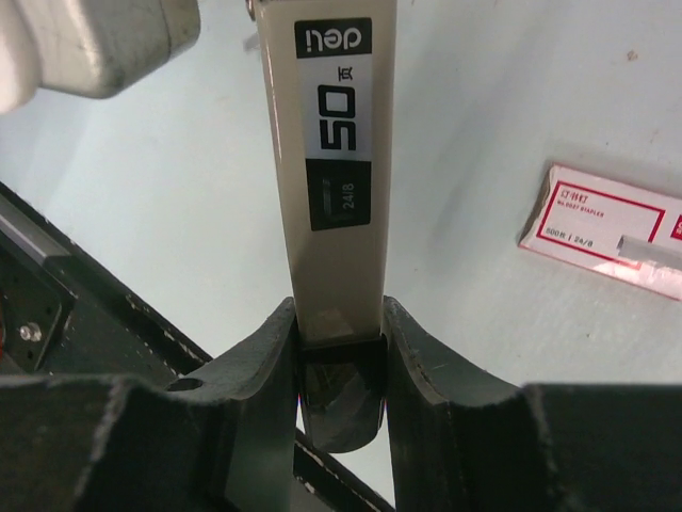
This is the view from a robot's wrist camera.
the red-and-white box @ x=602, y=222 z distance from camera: 0.18 m
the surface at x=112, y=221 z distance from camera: 0.28 m
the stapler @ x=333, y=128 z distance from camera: 0.09 m
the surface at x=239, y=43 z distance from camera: 0.24 m
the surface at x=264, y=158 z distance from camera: 0.24 m
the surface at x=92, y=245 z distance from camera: 0.29 m
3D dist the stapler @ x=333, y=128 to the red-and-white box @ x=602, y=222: 0.15 m
